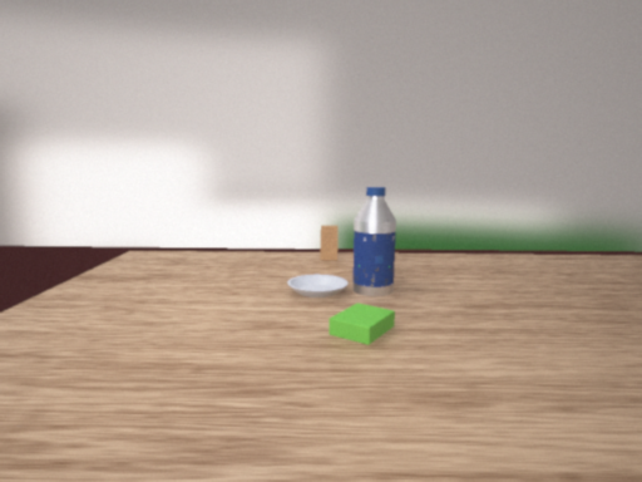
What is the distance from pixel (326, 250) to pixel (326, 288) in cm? 21.1
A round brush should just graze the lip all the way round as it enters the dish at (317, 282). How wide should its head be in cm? 8.9
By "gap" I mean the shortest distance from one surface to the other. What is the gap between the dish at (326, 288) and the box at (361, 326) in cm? 8.4
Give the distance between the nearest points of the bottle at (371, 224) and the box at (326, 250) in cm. 18.7
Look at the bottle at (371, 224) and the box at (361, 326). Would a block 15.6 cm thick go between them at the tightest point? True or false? false
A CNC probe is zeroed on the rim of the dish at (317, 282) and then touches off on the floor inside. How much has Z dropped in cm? 1.3
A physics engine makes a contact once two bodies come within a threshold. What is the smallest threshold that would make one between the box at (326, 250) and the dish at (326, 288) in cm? 17.4
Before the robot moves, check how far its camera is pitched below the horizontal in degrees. 11
